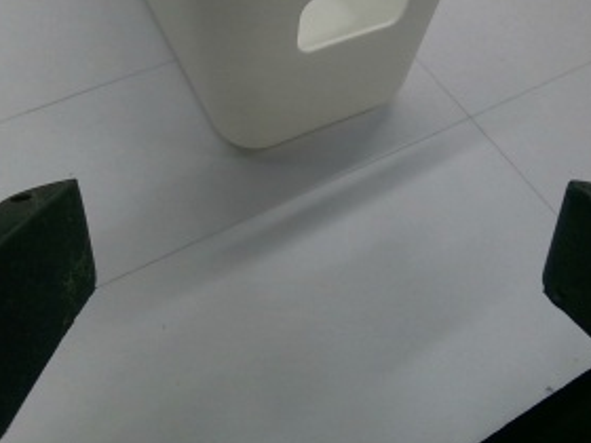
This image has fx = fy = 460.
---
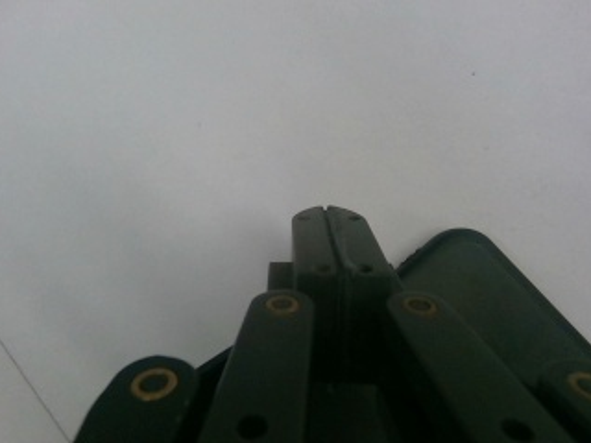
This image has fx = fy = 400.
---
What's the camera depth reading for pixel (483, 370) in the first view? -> 0.153 m
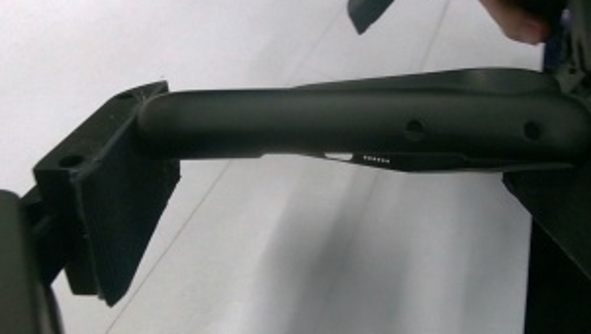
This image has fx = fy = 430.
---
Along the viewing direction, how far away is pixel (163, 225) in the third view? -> 0.248 m
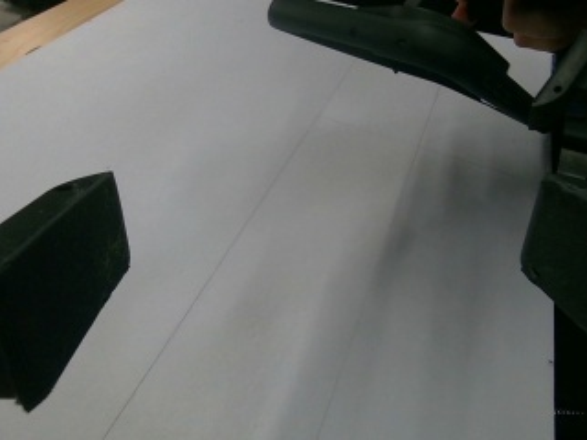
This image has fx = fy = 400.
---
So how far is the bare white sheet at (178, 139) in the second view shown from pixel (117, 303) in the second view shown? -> 0.062 m
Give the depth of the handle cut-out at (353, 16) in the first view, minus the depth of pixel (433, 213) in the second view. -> 0.089 m
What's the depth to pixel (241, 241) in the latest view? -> 0.263 m
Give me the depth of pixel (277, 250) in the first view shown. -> 0.170 m
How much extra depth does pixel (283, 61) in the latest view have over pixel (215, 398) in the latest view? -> 0.220 m
